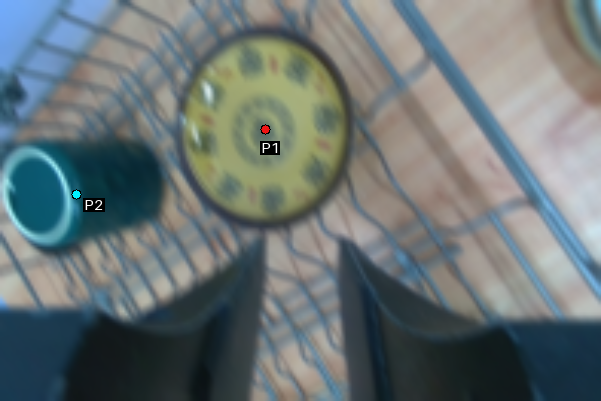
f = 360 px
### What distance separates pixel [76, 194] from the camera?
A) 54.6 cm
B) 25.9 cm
B)

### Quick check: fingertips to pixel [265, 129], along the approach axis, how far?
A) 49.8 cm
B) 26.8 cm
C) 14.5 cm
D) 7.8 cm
C)

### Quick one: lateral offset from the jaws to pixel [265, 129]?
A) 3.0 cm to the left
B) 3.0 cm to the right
A)

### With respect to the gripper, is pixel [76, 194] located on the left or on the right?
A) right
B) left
B)

